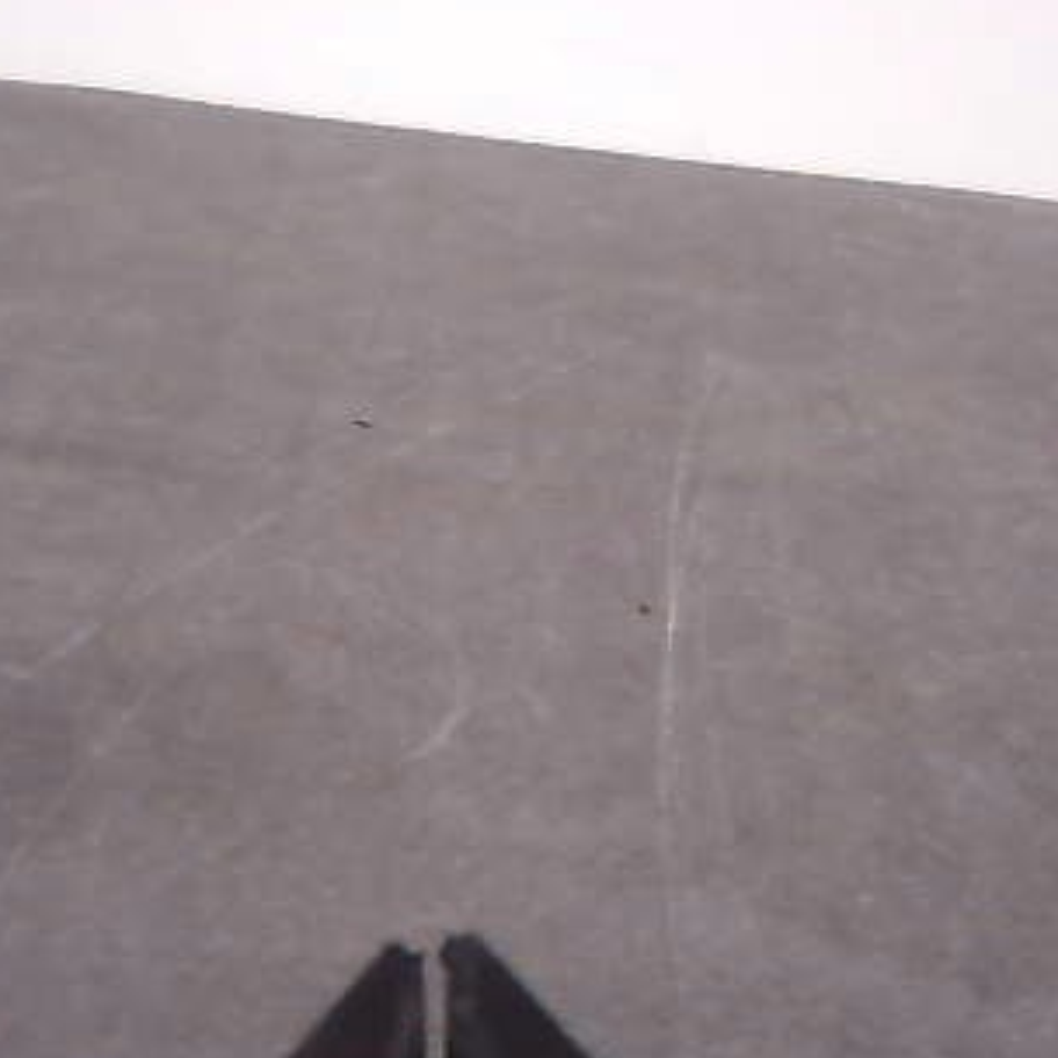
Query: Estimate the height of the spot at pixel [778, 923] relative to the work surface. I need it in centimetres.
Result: It's 0.0 cm up.
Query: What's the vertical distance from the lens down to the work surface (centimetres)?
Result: The camera is at 20.5 cm.
